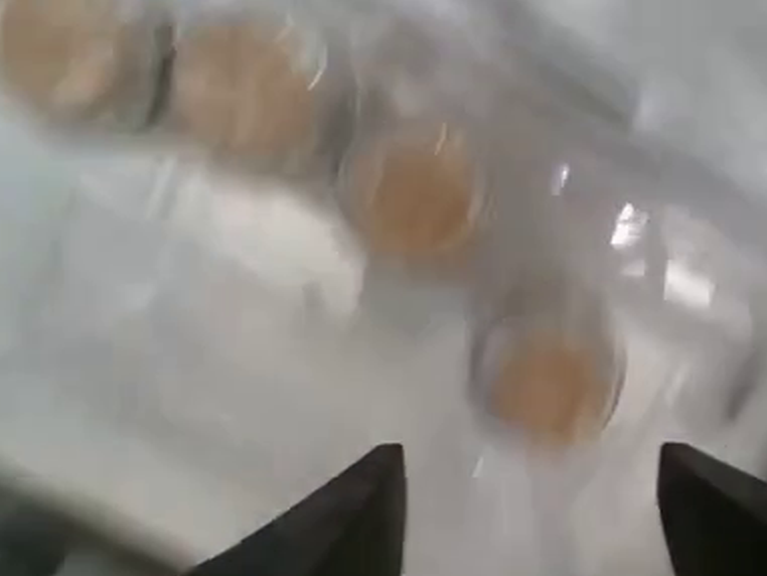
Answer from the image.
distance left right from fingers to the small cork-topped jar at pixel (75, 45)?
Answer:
95 millimeters to the left
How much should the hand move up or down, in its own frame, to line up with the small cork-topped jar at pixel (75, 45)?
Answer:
69 millimeters up
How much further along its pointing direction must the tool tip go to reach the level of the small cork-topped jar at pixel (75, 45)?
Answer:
55 millimeters
